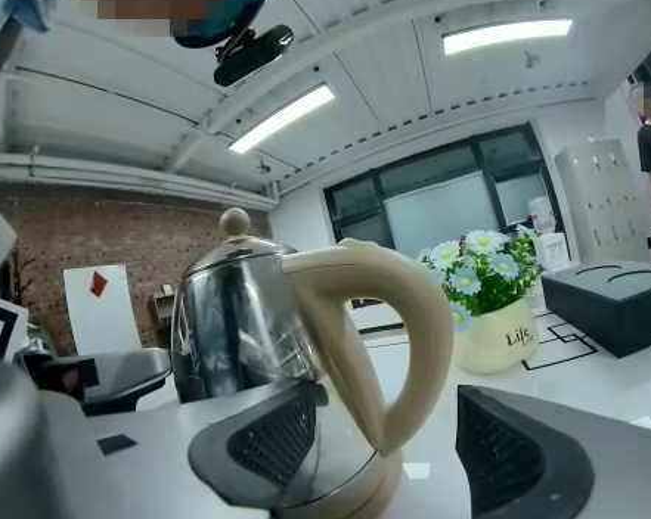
### Camera-to-handle at x=380, y=320 range, in m? Leave out the unit.
3.43

### Measure how far the surface at x=481, y=124 and the handle at x=380, y=320 are from each other. [m] Leave out the unit.
3.47

### Work out how far the surface at x=455, y=143 is from the camera's viewpoint. [m] Leave out the unit.
2.95

### Could you check if the surface at x=414, y=283 is closer to the camera than 0.08 metres?
no

